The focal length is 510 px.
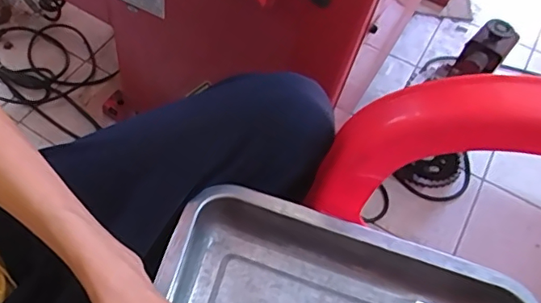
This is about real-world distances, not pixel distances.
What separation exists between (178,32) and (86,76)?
17.93 inches

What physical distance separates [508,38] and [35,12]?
94.2 cm

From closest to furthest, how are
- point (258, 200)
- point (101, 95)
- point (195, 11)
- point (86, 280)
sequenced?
point (86, 280) < point (258, 200) < point (195, 11) < point (101, 95)

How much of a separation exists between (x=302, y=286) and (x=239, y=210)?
0.270 ft

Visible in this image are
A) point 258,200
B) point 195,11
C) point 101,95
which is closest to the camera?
point 258,200

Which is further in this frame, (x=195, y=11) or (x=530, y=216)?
(x=530, y=216)

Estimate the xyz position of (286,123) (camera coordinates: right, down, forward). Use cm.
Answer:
(1.1, -2.5, 45.0)

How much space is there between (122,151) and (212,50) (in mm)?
259

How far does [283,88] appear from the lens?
447mm

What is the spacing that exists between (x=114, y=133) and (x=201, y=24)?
0.245m

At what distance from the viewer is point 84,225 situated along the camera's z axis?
0.345m

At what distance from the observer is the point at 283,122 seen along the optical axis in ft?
1.477

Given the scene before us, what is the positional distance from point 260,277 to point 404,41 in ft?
3.078

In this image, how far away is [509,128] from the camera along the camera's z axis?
37.7 cm

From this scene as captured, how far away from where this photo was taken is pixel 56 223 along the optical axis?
1.101 feet

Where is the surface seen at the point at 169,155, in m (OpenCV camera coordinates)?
(-0.095, 0.004, 0.466)

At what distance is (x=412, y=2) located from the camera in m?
1.304

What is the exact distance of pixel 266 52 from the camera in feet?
2.040

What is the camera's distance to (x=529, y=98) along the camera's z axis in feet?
1.212

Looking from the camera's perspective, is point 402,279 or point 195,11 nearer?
point 402,279

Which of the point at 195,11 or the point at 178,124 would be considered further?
the point at 195,11

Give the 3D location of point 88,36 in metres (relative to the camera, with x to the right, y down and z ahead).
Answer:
(-0.417, -0.263, 1.105)

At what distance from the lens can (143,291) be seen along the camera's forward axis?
339mm
